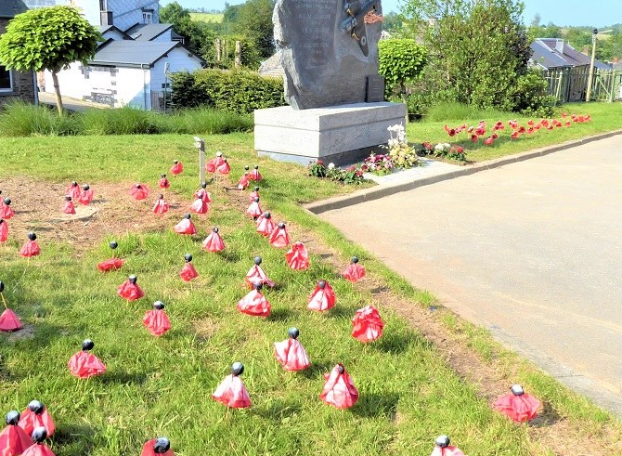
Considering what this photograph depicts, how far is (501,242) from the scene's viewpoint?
22.6 feet

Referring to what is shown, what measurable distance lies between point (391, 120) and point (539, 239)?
4.62 metres

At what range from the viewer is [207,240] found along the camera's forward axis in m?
5.34

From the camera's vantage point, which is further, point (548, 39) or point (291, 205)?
point (548, 39)

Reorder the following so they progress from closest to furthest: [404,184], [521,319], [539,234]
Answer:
[521,319], [539,234], [404,184]

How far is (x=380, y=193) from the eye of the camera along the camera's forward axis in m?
8.87

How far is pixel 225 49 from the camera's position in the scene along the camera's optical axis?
45198 millimetres

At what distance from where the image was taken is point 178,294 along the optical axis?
15.5ft

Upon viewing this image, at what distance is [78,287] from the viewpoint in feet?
15.5

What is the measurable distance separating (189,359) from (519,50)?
68.2 feet

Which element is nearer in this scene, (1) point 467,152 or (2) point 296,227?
(2) point 296,227

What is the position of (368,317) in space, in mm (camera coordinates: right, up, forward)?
(349, -550, 4022)

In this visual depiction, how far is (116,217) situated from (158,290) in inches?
77.6

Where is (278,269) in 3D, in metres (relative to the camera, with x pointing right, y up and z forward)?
(-0.27, -0.35, 5.33)

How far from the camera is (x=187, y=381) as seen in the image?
3615 mm

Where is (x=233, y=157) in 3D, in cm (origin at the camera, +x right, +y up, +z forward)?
(-120, 109, 984)

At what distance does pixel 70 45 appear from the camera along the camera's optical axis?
54.8 feet

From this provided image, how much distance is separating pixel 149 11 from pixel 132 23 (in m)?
2.45

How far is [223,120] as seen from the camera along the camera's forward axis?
1470cm

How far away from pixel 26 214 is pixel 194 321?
9.88 ft

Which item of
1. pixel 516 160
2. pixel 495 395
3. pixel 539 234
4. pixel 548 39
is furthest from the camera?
pixel 548 39

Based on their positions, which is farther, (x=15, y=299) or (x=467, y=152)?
(x=467, y=152)

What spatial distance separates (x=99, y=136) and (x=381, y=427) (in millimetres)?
9738
